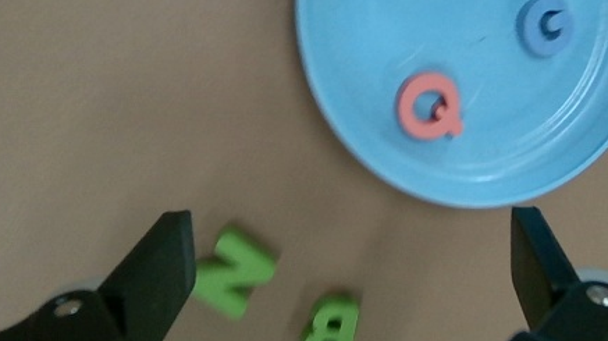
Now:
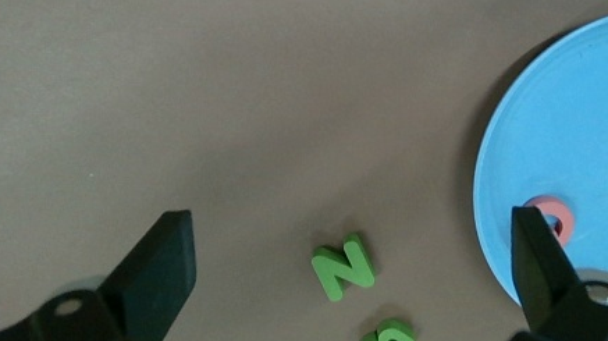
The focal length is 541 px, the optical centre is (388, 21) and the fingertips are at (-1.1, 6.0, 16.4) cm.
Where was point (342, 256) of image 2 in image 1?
[218, 261]
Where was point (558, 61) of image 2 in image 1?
out of view
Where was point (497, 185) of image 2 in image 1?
[355, 89]
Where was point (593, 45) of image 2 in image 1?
out of view
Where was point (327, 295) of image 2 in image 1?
[226, 316]
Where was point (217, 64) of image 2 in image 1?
out of view
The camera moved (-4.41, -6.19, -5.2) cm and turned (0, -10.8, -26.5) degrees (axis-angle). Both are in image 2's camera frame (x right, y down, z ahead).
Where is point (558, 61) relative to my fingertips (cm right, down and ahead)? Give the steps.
Same point in image 1: out of view, so can't triangulate
Depth by eye: about 30.2 cm
Right of the camera = (x - centre x) * depth / focal length = (558 - 388) * 30.2 / 541 = 9.5 cm
Down from the camera = (y - centre y) * depth / focal length = (61 - 21) * 30.2 / 541 = 2.2 cm
Offset = (right, down, depth) - fingertips = (9.5, 2.2, 30.2) - (-1.1, 6.0, 16.4) = (10.6, -3.8, 13.8) cm
Is that point where the fingertips would close? no
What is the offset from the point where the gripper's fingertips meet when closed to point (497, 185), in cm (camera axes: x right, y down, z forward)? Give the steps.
Same point in image 1: (355, 89)
Lens distortion: small
Corrected for the turn = (355, 89) rotated by (0, 10.8, 26.5) degrees = (427, 90)
Disparity in y = 90 - 185 = -95 px
Pixels from centre = 90 - 21 = 69 px
Depth = (focal length * move down - pixels from centre * move ahead) / disparity = (541 * (-6.19) - 69 * (-5.2)) / (-95) = (-3348.79 - (-358.8)) / (-95) = -2989.99 / (-95) = 31.5 cm
Right of the camera = (x - centre x) * depth / focal length = (497 - 388) * 31.5 / 541 = 6.3 cm
Down from the camera = (y - centre y) * depth / focal length = (185 - 21) * 31.5 / 541 = 9.5 cm
Offset = (right, down, depth) - fingertips = (6.3, 9.5, 31.5) - (-1.1, 6.0, 16.4) = (7.4, 3.5, 15.1) cm
Is that point where the fingertips would close? no
